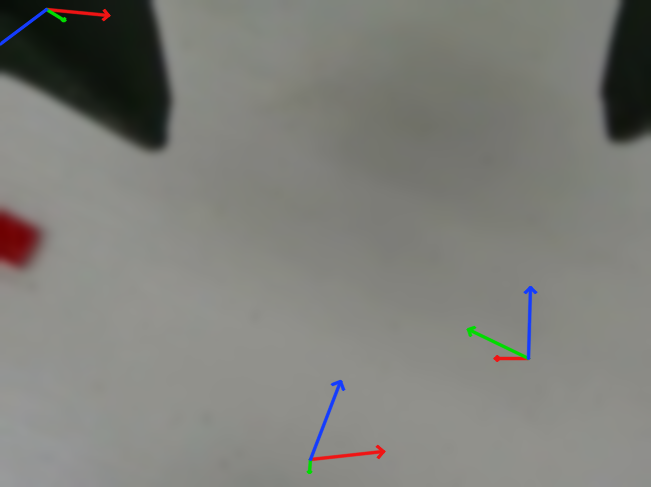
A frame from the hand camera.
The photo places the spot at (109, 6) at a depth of 114 mm.
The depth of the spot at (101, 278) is 301 mm.
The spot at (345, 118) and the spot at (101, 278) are 125 mm apart.
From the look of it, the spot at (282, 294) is 316 mm from the camera.
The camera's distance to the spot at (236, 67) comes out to 330 mm.
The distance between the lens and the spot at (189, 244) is 311 mm.
